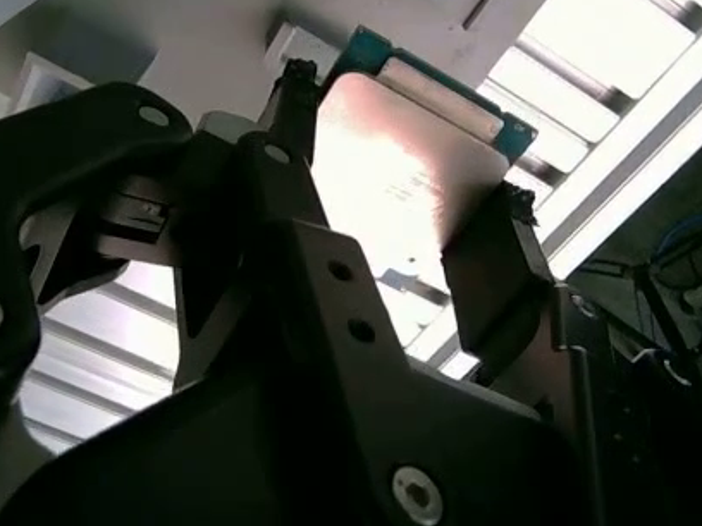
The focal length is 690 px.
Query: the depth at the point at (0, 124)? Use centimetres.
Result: Roughly 8.8 cm from the viewpoint.
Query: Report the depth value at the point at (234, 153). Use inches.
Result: It's 4.3 in away.
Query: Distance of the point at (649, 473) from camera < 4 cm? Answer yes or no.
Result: No.
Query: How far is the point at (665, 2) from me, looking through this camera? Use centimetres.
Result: About 24.0 cm.
